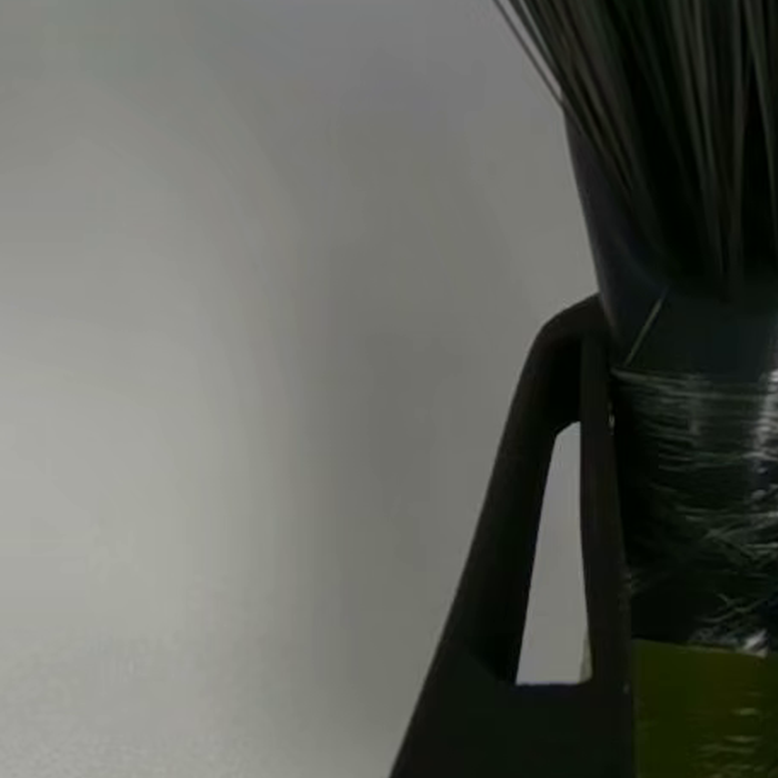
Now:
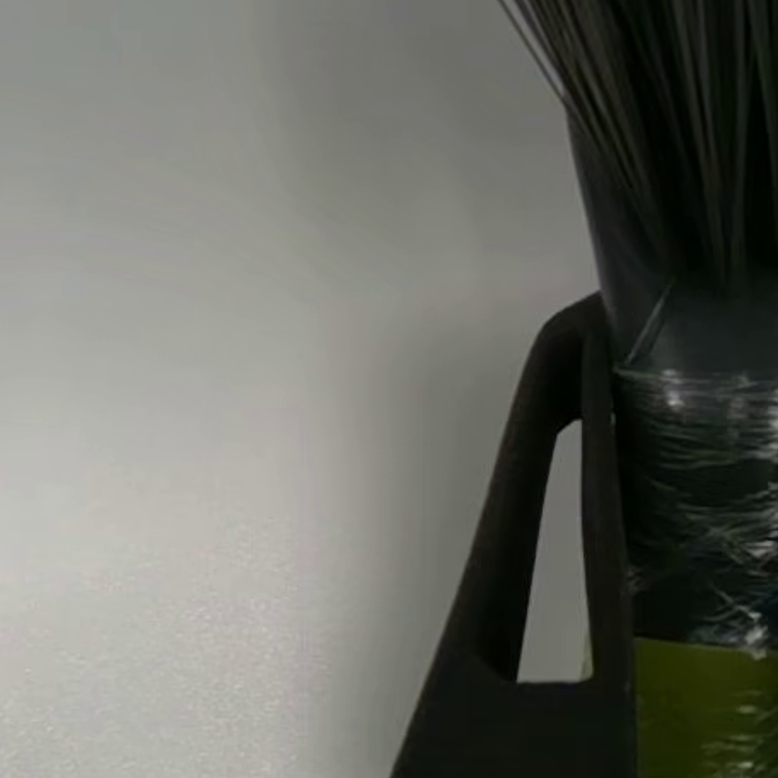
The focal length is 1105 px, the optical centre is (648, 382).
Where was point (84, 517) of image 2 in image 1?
out of view
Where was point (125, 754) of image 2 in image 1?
[2, 525]
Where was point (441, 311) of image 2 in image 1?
[191, 137]
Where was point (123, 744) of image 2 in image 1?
out of view
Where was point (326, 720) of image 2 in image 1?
[168, 466]
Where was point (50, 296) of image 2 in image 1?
out of view
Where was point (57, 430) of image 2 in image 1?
out of view
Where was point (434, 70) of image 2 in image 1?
out of view
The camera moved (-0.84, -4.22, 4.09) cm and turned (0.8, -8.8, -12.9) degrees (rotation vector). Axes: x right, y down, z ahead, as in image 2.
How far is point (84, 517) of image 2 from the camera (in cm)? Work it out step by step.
Match in image 1: out of view, so can't triangulate
Depth by eye ~ 14.3 cm
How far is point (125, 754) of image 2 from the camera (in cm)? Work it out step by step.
Match in image 1: (2, 525)
Lens distortion: small
Corrected for the turn = (2, 525) rotated by (-0.8, 8.8, 12.9) degrees = (195, 410)
Disparity in y = 410 - 754 = -344 px
Pixels from centre = 410 - 382 = 28 px
Depth = (focal length * move down - pixels from centre * move ahead) / disparity = (1105 * (-4.22) - 28 * 4.09) / (-344) = (-4663.1 - 114.52) / (-344) = -4777.62 / (-344) = 13.9 cm
